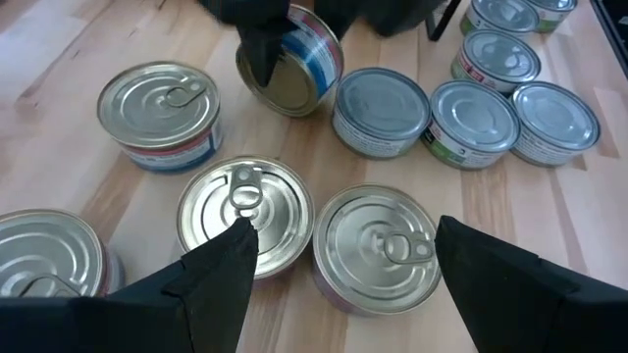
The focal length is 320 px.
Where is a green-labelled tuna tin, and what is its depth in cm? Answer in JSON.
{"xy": [472, 132], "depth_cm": 29.0}
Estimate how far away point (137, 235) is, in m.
0.237
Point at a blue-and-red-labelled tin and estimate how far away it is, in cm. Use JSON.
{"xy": [160, 99], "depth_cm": 25.2}
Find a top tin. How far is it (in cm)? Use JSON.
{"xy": [247, 186], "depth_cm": 22.5}
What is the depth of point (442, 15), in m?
0.393
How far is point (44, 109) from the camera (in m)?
0.281
